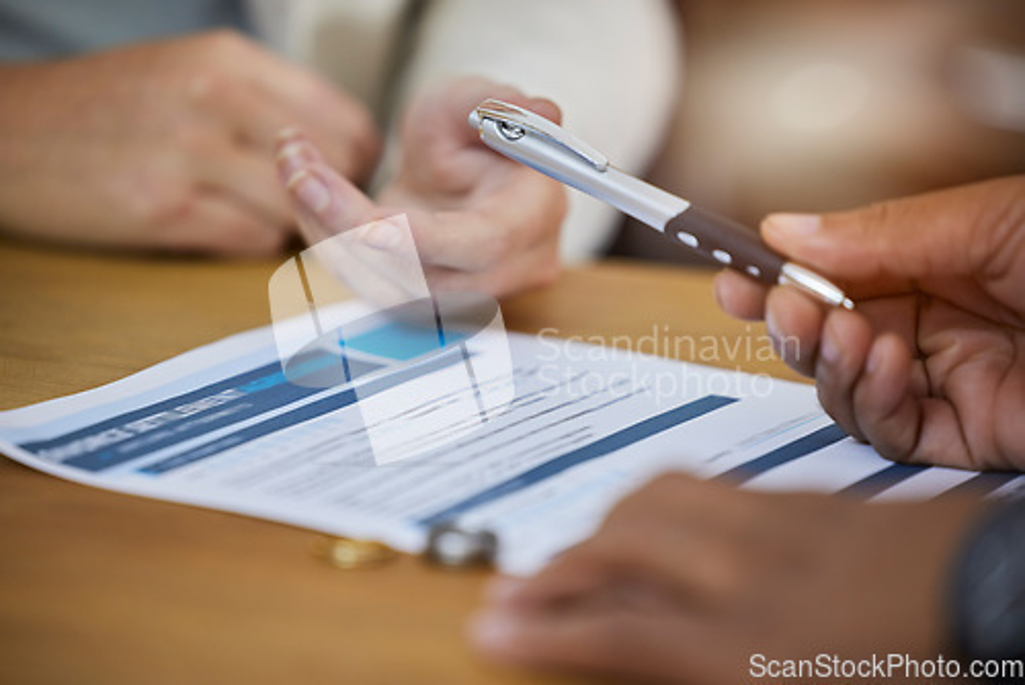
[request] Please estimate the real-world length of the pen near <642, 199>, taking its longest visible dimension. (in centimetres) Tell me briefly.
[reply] Based on the photo, the length of the pen near <642, 199> is estimated at 13.4 cm.
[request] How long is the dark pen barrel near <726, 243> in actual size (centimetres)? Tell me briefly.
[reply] Lengthwise, the dark pen barrel near <726, 243> comes in at around 3.6 cm.
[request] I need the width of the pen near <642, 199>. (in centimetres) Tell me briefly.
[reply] The span of the pen near <642, 199> from edge to edge is 1.1 cm.
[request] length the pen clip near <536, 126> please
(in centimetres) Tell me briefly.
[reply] At full length, the pen clip near <536, 126> measures close to 4.6 cm.
